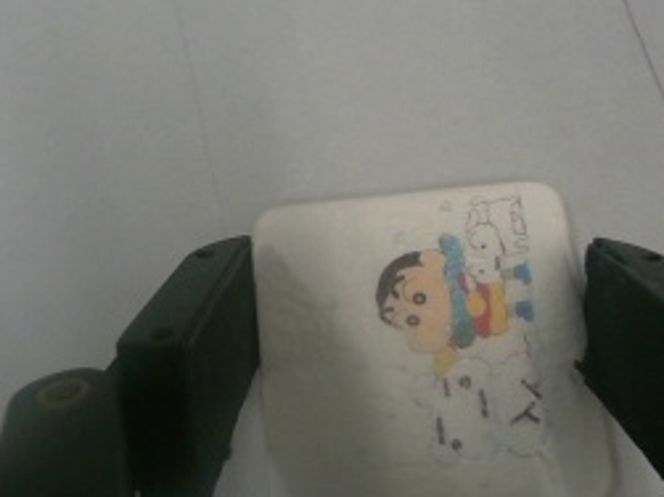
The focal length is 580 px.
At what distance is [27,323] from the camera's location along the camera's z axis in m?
0.110

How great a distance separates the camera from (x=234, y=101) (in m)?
0.116

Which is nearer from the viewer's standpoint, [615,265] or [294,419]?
[615,265]

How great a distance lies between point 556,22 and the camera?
116mm

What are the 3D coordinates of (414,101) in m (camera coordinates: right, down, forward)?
(0.017, -0.029, 0.114)

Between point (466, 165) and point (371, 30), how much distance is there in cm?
3.5

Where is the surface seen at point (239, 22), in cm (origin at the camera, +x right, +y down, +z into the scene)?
(-1.9, -4.7, 12.0)

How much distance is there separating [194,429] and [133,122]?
72 mm

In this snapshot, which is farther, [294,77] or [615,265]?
[294,77]

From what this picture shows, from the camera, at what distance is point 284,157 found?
0.372ft

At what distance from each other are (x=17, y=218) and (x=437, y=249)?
0.264 ft

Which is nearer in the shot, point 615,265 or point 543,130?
point 615,265

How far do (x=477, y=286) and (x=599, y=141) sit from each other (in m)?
0.040

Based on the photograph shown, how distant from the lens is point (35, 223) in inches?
4.48

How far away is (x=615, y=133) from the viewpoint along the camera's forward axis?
0.361 feet

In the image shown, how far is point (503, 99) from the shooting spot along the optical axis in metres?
0.113

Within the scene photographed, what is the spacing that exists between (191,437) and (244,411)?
3.8cm

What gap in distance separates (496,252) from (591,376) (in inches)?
1.05

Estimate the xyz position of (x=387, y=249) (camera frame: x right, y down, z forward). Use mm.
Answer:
(10, 0, 102)

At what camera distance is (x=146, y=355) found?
0.214 ft

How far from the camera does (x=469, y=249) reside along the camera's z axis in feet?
0.332
